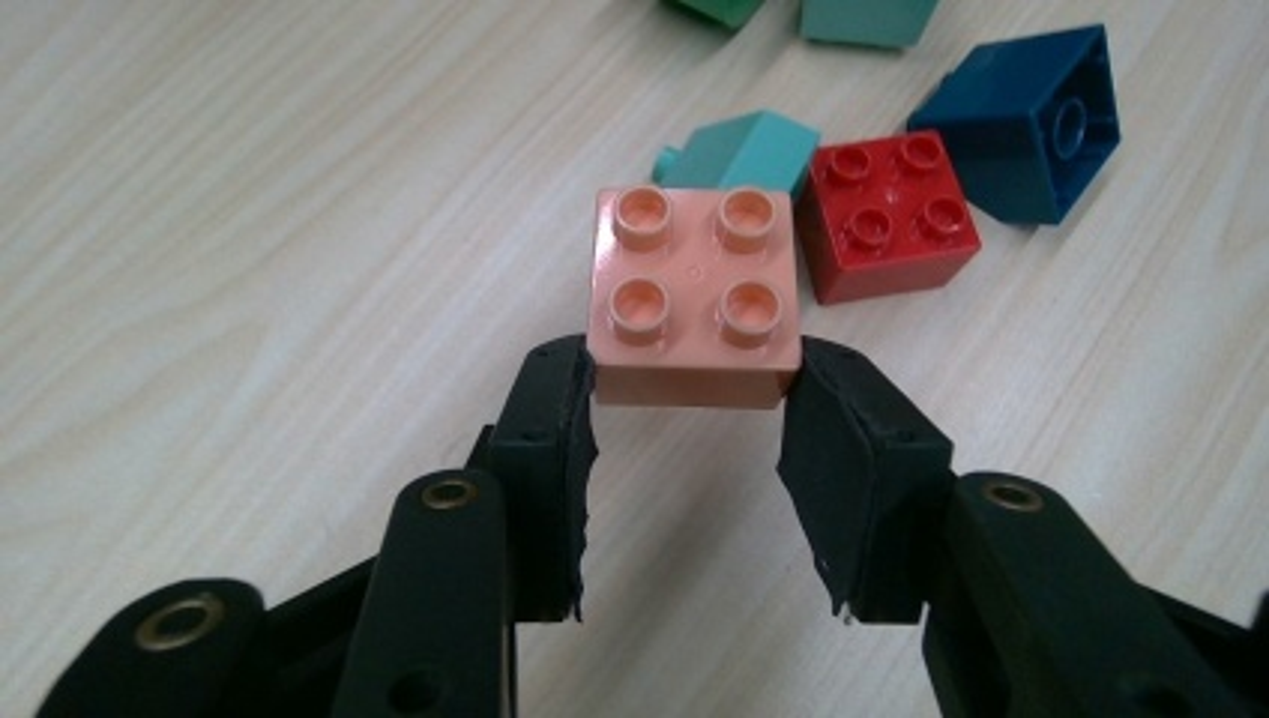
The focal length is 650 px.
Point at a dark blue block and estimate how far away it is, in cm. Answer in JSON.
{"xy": [1034, 121], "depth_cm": 13.6}
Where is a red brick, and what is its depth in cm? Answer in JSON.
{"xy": [887, 216], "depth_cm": 13.7}
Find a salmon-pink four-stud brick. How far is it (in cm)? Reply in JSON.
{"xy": [689, 294], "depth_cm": 9.9}
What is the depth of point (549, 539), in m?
0.08
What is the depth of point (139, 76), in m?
0.19
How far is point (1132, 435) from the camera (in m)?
0.14
